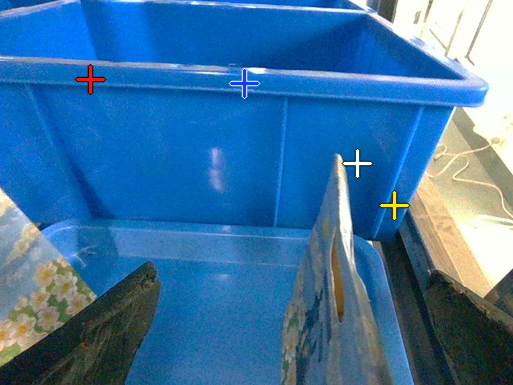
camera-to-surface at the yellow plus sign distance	12 inches
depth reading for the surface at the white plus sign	11 inches
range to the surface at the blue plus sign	9 inches
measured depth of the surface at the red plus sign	9 inches
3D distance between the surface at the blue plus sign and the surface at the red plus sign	4 inches
